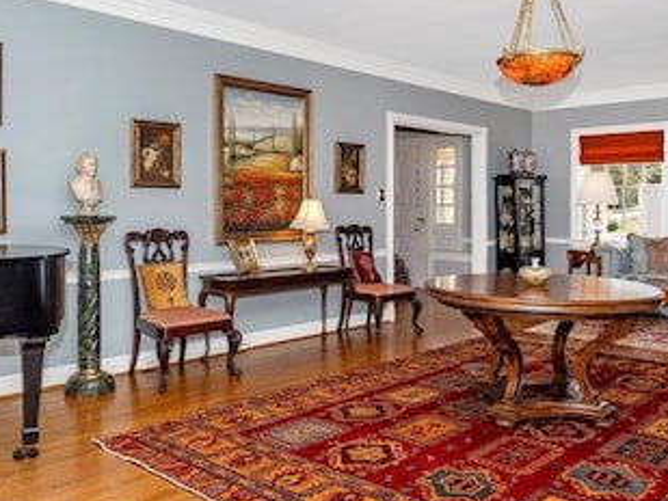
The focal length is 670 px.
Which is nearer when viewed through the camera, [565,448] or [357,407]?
[565,448]

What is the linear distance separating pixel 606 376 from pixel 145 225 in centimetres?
351

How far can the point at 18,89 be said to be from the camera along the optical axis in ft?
14.3

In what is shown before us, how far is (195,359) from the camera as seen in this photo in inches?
211

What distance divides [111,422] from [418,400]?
1.81 meters

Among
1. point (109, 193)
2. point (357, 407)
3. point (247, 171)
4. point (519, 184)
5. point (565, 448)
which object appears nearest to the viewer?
point (565, 448)

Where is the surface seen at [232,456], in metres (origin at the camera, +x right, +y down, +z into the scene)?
(-0.49, 0.98, 3.28)

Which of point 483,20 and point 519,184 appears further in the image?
point 519,184

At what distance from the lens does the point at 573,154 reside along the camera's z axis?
8868mm

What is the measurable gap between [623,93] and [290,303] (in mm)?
5202

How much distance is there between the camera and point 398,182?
32.8 feet

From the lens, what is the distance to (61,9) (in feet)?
14.8

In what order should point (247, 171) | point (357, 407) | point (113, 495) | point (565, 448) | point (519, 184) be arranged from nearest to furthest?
point (113, 495), point (565, 448), point (357, 407), point (247, 171), point (519, 184)

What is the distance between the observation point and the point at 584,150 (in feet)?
28.9

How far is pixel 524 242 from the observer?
8705 millimetres

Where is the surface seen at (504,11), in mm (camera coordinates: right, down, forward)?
(1332, -1867, 5123)

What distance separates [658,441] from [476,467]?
106cm

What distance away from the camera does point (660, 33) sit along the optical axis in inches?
225

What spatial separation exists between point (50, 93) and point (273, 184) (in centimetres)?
204

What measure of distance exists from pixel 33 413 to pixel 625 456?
2872 mm

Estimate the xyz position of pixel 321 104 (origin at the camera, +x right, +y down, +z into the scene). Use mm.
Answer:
(-121, -1394, 6308)

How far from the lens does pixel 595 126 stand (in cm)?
867
